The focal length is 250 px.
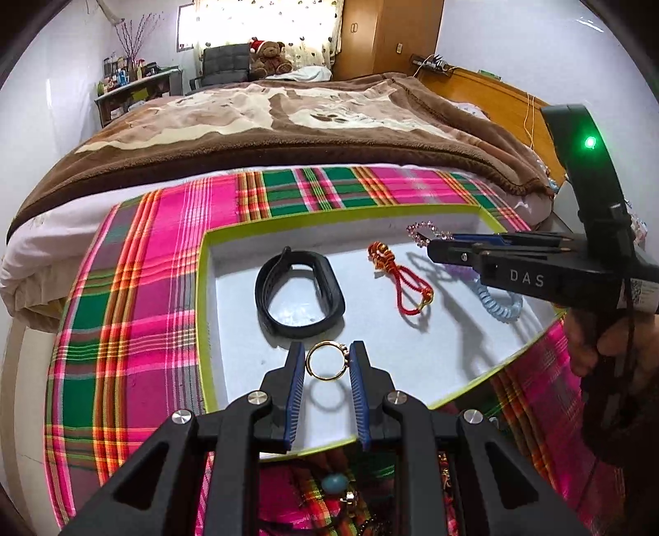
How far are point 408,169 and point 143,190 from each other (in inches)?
17.11

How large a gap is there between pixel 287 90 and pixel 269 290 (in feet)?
4.907

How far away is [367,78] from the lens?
4.381 feet

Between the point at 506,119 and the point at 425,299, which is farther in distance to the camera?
the point at 506,119

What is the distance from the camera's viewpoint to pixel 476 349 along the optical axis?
15.9 cm

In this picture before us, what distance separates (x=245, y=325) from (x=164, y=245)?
0.397ft

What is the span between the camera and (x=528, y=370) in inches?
5.92

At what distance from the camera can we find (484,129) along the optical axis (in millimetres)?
707

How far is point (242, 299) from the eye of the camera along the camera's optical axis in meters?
0.170

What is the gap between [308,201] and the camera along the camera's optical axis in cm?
25.3

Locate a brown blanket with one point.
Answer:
[288, 120]

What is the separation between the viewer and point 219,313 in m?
0.161

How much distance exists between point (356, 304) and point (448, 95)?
187.8 cm

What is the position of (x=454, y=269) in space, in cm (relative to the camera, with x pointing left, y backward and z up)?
(-11.6, -20.7, 1.4)

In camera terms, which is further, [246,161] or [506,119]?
[506,119]

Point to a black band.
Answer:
(299, 297)

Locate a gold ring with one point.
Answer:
(327,361)

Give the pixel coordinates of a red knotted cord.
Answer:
(401, 277)

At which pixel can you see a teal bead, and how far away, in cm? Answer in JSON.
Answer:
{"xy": [335, 483], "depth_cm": 9.4}

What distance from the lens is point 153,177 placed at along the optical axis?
0.338m

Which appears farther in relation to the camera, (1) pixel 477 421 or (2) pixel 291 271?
(2) pixel 291 271

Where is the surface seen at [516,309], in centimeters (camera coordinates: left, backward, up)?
(-17.4, -18.2, -2.3)
